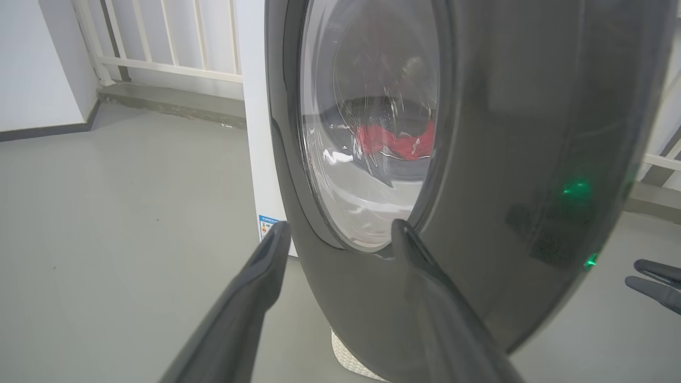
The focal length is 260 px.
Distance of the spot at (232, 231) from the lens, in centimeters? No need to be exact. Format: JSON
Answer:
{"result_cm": 75}
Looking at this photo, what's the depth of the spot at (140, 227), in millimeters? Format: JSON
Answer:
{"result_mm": 731}
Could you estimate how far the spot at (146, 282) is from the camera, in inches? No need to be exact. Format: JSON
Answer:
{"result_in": 23}
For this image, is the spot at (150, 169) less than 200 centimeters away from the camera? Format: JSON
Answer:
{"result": true}
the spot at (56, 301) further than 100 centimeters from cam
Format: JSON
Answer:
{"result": false}
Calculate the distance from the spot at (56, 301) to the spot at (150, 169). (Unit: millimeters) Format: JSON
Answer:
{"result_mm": 558}
